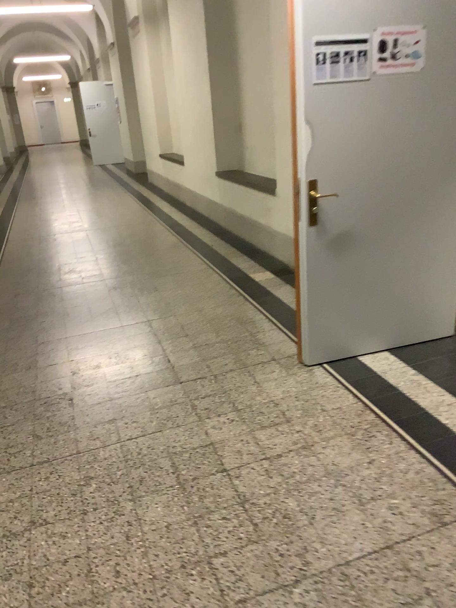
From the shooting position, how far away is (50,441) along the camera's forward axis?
2.44m

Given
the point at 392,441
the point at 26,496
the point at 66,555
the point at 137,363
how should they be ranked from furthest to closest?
1. the point at 137,363
2. the point at 392,441
3. the point at 26,496
4. the point at 66,555

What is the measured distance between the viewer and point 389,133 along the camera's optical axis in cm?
258

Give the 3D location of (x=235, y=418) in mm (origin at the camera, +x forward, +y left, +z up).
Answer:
(2514, -41, -602)

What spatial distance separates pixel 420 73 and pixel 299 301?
1.30 meters

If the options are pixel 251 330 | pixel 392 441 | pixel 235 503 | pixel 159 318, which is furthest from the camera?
pixel 159 318

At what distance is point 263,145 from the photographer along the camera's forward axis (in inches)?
191

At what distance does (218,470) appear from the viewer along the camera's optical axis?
2166mm

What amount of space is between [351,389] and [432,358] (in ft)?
1.93

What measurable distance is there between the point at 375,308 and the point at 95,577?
6.54ft

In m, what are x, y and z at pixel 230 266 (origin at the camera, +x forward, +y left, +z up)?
(4.79, -0.03, 0.30)

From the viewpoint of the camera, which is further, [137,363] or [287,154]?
[287,154]

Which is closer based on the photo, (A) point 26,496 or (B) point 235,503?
(B) point 235,503

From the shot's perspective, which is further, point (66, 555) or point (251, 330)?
point (251, 330)

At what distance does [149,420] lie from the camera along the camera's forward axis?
2545 mm

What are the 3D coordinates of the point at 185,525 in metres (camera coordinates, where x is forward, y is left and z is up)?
(1.89, 0.16, -0.85)

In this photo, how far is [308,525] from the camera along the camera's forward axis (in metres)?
1.85

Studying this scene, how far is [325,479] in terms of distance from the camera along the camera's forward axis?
2.06 m

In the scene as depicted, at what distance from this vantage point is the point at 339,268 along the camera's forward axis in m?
2.77

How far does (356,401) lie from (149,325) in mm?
1659

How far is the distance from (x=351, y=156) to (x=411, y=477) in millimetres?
1543

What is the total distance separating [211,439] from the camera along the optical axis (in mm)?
2369

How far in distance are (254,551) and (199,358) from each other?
147 centimetres
